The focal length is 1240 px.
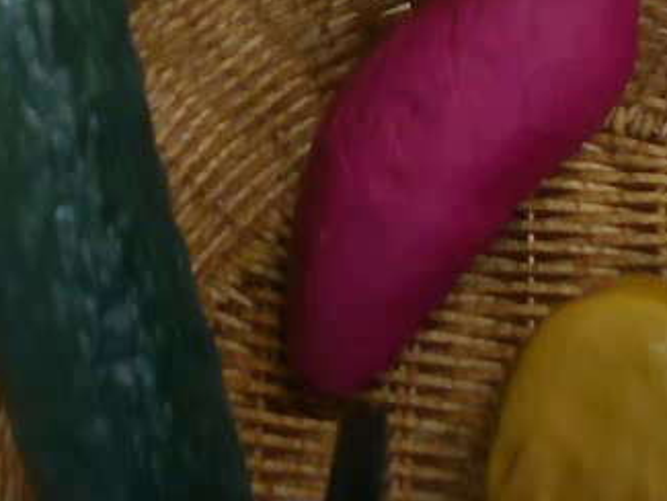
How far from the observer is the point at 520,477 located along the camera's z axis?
241mm

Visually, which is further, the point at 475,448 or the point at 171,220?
the point at 475,448

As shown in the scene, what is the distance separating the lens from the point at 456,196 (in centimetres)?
25.2

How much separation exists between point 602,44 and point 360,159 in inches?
2.15

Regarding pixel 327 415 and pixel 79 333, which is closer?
pixel 79 333

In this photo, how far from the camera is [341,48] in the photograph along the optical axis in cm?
28.8

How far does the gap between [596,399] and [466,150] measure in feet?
0.183

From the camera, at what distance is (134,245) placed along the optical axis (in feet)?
0.721

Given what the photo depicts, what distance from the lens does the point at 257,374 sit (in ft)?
0.966

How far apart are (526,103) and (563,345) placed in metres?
0.049

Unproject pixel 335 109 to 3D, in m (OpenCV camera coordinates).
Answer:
(0.000, -0.030, 0.265)

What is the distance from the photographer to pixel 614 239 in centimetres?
27.5

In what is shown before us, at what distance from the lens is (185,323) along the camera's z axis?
226 millimetres

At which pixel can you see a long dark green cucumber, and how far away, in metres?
(52,202), 0.215 metres

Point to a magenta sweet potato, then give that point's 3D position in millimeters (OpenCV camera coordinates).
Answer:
(452, 148), at (24, -21, 249)

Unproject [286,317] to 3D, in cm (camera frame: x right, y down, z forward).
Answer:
(-1.1, 1.5, 28.3)

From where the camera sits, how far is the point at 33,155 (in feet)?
0.705

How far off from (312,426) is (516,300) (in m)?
0.055
